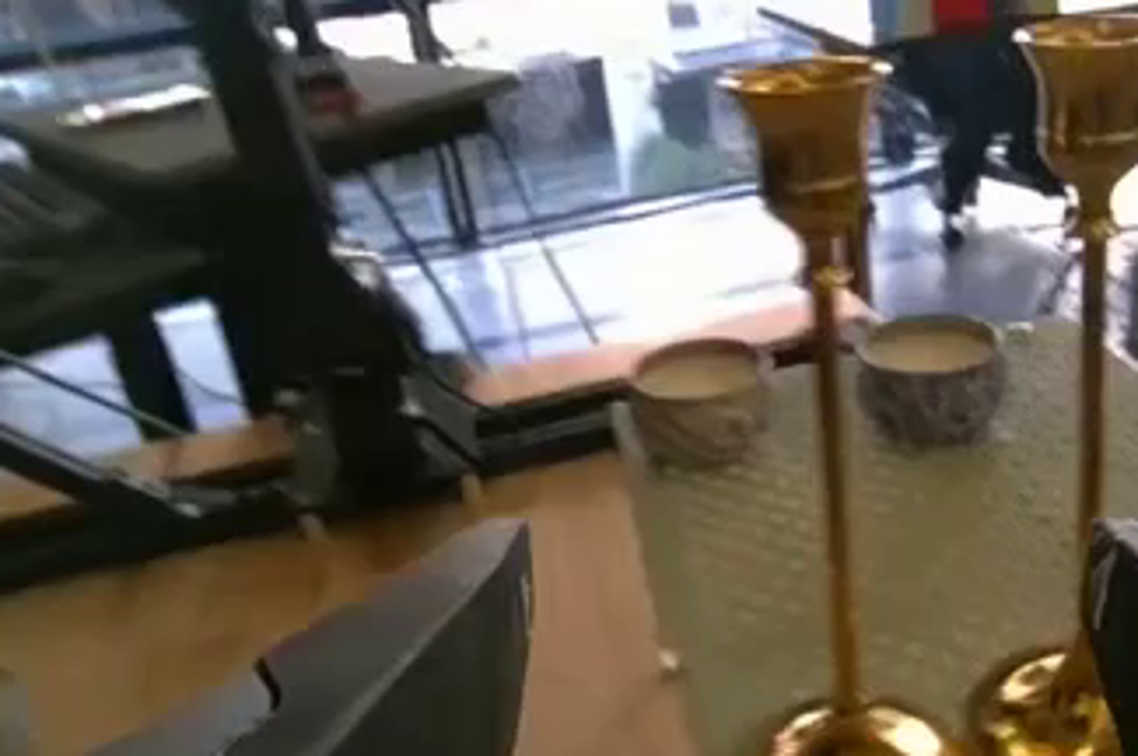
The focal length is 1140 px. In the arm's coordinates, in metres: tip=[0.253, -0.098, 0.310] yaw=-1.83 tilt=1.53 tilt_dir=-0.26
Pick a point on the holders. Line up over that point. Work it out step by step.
Holders: pixel (842, 754)
Spot straight below the gripper: below the picture
Offset right in the picture ≈ 0.004 m
Offset up in the picture ≈ 0.138 m
Picture right, in the arm's axes = (cos(yaw), sin(yaw)) = (cos(-1.83), sin(-1.83)) = (-0.256, -0.967)
Picture up, in the arm's axes = (-sin(yaw), cos(yaw)) = (0.967, -0.256)
Move = offset right × picture right + offset up × picture up = 0.004 × (-0.256, -0.967) + 0.138 × (0.967, -0.256) = (0.132, -0.039) m
New position = tip + move = (0.253, -0.098) + (0.132, -0.039) = (0.385, -0.137) m
Distance to move = √(0.132² + (-0.039)²) = 0.138 m
Already lined up (within 0.02 m)? 0.138 ≥ 0.02, so no
